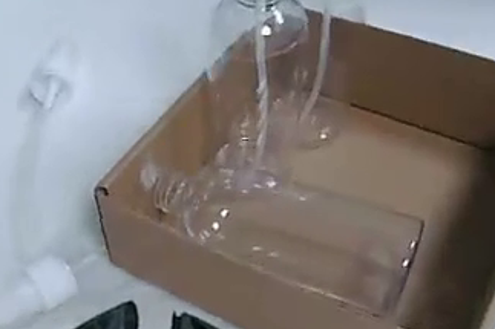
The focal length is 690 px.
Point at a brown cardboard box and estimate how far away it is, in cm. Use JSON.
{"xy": [455, 138], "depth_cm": 33.9}
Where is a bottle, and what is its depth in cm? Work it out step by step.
Pixel: (347, 248)
Opposite edges: (150, 188), (409, 270)
Span in pixels = sqrt((409 - 150)**2 + (270 - 188)**2) = 272 px
Real span ~ 11.9 cm
Depth = focal length * real span / span in pixels = 690 * 11.9 / 272 = 30.2 cm
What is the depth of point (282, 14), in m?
0.270
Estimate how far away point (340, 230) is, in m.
0.318
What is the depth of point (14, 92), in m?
0.388
